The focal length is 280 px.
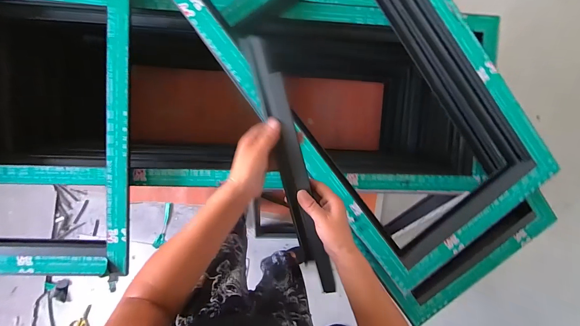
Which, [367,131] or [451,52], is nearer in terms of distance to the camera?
[451,52]

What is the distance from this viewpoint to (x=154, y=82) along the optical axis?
1218 millimetres

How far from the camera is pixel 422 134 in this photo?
3.492 feet

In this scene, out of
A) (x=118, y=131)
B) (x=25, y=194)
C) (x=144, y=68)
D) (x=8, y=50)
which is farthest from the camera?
(x=25, y=194)

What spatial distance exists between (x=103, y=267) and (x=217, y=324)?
36.7cm

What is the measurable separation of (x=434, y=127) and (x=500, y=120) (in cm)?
31.5

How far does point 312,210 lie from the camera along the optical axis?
1.472 ft

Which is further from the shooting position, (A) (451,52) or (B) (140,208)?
(B) (140,208)

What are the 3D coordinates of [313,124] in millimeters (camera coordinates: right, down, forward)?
(114, -189, 1373)

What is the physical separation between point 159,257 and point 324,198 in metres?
0.260

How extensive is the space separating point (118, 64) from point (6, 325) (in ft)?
5.196

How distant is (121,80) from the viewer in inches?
24.83

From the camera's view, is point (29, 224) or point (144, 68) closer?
point (144, 68)

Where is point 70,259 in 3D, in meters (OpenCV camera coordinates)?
(-0.511, 0.223, 0.654)

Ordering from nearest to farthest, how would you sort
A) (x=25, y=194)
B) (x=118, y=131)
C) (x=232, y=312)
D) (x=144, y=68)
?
(x=232, y=312) < (x=118, y=131) < (x=144, y=68) < (x=25, y=194)

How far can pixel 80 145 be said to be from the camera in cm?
116.3

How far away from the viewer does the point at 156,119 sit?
127.4cm

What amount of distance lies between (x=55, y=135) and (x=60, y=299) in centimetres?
85.1

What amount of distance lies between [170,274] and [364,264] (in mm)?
280

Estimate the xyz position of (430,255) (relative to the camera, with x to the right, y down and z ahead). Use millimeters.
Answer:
(326, 215, 655)

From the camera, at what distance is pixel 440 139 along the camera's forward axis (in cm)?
98.2

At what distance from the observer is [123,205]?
0.653m

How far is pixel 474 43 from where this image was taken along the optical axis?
0.631 metres
